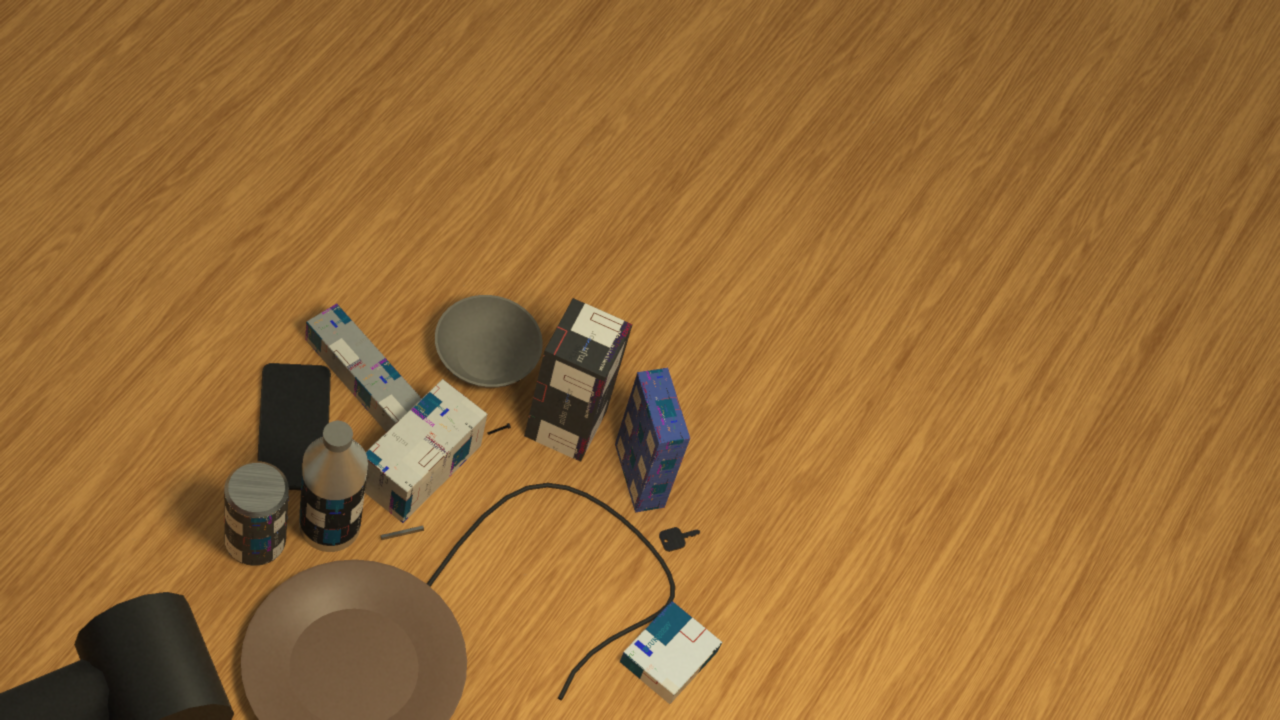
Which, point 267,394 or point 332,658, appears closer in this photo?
point 332,658

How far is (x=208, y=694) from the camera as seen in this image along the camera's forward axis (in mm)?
1624

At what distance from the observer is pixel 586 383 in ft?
7.583

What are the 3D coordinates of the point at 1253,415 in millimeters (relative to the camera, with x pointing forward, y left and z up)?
(2634, -753, -68)

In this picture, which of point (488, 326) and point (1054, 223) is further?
point (1054, 223)

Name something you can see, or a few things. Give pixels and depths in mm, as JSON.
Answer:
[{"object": "box", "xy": [577, 379], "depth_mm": 2312}]

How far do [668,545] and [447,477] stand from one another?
0.849ft

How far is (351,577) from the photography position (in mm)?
2308

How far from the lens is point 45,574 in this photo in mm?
2269

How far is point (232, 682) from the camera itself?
2240 mm

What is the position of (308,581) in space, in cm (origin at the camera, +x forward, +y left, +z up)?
(229.5, 35.5, -23.7)

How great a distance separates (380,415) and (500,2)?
65.4cm

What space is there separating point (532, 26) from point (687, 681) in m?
0.926

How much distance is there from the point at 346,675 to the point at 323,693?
3.1 cm

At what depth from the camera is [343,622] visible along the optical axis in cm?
229.1

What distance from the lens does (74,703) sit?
1.621 meters

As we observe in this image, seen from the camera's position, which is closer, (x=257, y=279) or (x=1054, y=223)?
(x=257, y=279)

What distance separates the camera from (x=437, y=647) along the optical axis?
7.498 ft
